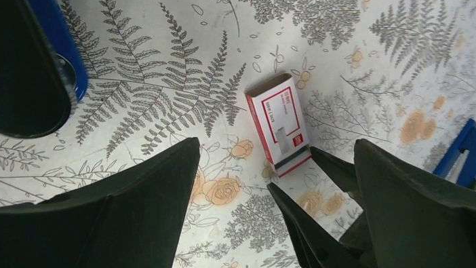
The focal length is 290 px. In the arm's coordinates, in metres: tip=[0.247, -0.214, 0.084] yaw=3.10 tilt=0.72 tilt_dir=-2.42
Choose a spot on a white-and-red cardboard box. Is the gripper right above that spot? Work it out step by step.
White-and-red cardboard box: at (272, 98)
Where the gripper would land: (219, 97)
Offset right in the picture ≈ 0.037 m
Offset up in the picture ≈ -0.003 m
Picture right, in the arm's axes = (cos(yaw), sin(yaw)) = (cos(3.10), sin(3.10)) = (-0.999, 0.042)
Picture up, in the arm's axes = (-sin(yaw), cos(yaw)) = (-0.042, -0.999)
Move = offset right × picture right + offset up × picture up = 0.037 × (-0.999, 0.042) + (-0.003) × (-0.042, -0.999) = (-0.037, 0.005) m
Target = tip + move = (0.247, -0.214) + (-0.037, 0.005) = (0.210, -0.209) m
Distance to move = √((-0.037)² + 0.005²) = 0.037 m
Lined up (within 0.02 m)? 0.037 ≥ 0.02, so no
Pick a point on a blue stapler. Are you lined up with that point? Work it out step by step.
Blue stapler: at (472, 139)
Where the gripper would land: (219, 97)
Offset right in the picture ≈ 0.383 m
Offset up in the picture ≈ -0.138 m
Picture right, in the arm's axes = (cos(yaw), sin(yaw)) = (cos(3.10), sin(3.10)) = (-0.999, 0.042)
Picture up, in the arm's axes = (-sin(yaw), cos(yaw)) = (-0.042, -0.999)
Move = offset right × picture right + offset up × picture up = 0.383 × (-0.999, 0.042) + (-0.138) × (-0.042, -0.999) = (-0.377, 0.154) m
Target = tip + move = (0.247, -0.214) + (-0.377, 0.154) = (-0.130, -0.060) m
Distance to move = √((-0.377)² + 0.154²) = 0.407 m
Lined up (within 0.02 m)? 0.407 ≥ 0.02, so no
